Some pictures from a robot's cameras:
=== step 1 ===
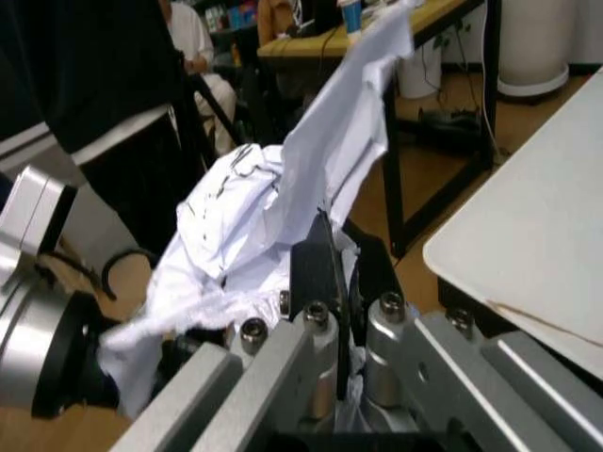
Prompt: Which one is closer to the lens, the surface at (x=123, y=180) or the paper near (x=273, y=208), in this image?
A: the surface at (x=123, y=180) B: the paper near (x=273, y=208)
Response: B

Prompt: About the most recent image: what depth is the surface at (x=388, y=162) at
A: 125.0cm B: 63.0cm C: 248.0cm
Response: A

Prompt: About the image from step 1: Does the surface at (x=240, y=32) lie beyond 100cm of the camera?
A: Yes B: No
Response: A

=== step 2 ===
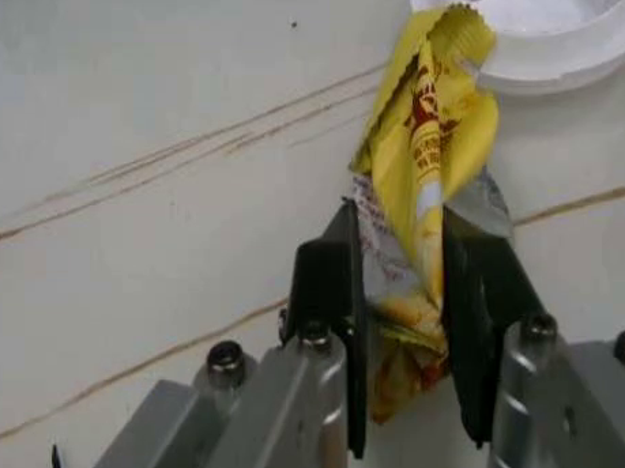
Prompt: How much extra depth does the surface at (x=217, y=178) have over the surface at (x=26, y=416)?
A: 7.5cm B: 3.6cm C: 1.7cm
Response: B

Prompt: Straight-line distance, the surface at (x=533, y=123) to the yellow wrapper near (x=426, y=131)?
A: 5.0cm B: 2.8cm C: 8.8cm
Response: A

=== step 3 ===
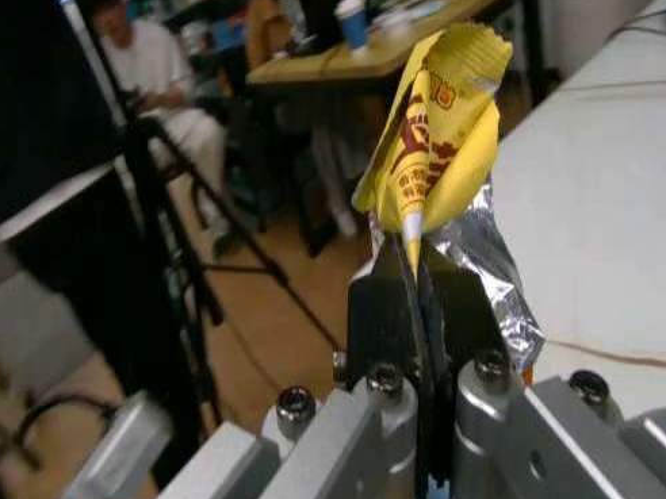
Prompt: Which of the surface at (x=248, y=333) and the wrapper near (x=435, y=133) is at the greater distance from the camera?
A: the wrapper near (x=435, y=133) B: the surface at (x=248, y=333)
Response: B

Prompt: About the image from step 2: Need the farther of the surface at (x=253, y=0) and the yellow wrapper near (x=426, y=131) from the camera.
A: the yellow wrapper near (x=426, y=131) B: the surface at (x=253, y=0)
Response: B

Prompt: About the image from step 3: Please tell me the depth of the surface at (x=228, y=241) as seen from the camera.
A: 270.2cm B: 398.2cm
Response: A

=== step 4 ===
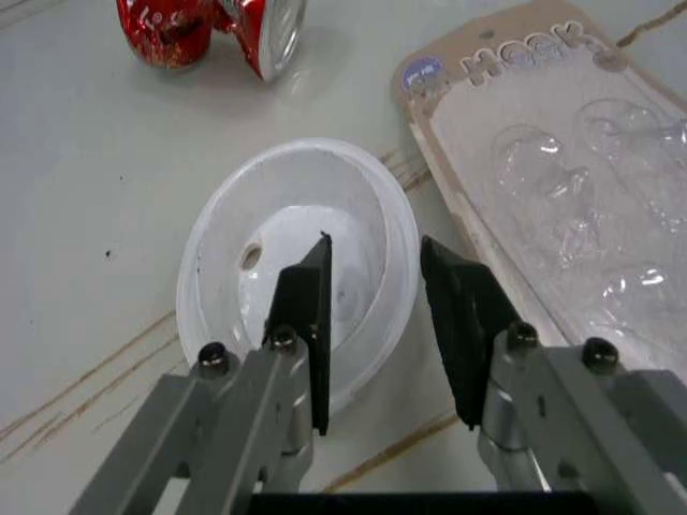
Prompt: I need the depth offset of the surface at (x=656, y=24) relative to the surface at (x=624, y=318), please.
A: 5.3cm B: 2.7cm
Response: A

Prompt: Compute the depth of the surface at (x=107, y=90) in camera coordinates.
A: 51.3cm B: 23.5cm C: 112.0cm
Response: B

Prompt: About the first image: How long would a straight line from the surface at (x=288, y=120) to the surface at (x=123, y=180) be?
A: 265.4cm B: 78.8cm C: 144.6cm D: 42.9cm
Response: C

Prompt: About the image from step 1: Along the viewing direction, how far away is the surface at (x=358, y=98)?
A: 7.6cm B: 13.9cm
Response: B

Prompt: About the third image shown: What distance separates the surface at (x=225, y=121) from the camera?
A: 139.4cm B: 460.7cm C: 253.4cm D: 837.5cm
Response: C

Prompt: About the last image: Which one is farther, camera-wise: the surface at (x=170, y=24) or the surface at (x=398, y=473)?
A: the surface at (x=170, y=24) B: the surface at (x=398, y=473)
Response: A

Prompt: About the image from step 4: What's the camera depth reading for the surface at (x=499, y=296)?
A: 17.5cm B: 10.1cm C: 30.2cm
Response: B

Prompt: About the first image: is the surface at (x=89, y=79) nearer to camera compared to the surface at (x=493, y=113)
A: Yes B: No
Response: A

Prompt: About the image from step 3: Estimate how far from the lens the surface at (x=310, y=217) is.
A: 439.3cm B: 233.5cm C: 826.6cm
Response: B

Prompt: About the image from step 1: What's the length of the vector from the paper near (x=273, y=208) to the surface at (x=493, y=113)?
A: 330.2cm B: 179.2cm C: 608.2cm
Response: B

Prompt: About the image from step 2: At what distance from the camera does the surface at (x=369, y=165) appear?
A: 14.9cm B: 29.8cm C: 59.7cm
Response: A

